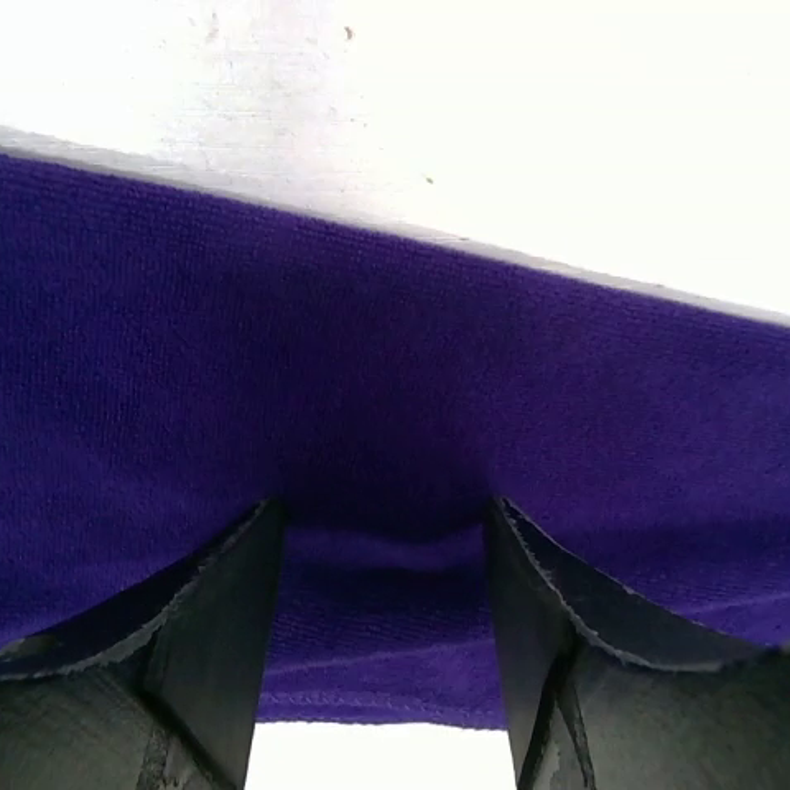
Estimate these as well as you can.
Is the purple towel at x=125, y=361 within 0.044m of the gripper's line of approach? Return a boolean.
False
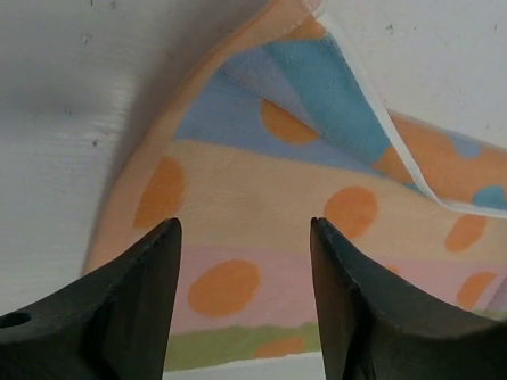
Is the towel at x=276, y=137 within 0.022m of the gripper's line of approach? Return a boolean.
False
